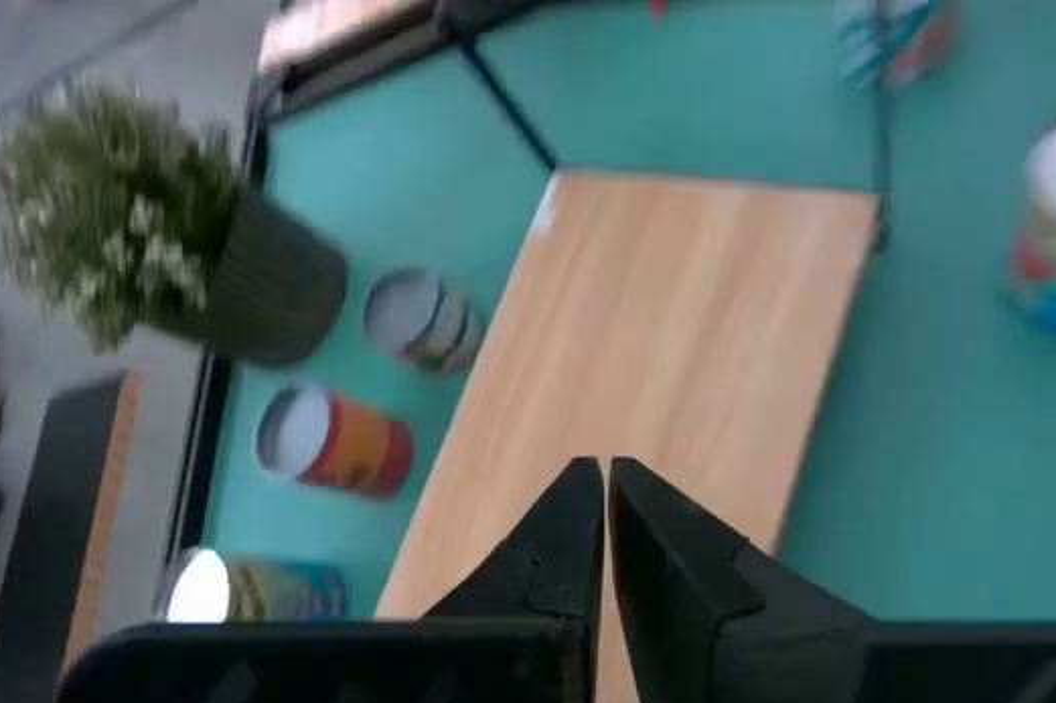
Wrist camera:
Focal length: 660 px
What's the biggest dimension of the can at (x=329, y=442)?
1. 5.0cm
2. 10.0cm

2

